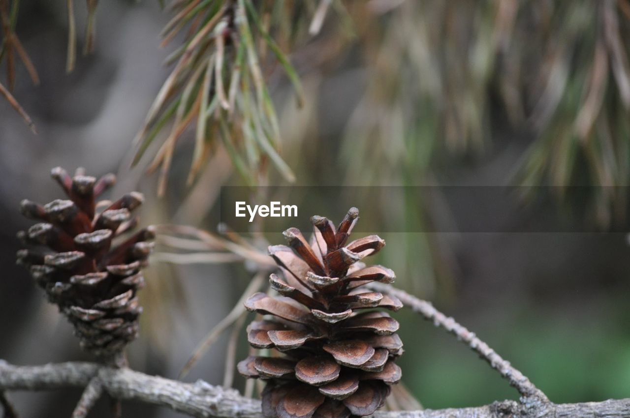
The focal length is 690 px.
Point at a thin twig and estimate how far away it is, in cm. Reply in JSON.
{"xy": [465, 339], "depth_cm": 19.2}
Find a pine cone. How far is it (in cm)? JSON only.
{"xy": [89, 261], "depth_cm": 18.9}
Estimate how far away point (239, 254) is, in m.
0.235
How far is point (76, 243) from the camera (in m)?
0.186
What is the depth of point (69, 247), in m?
0.189
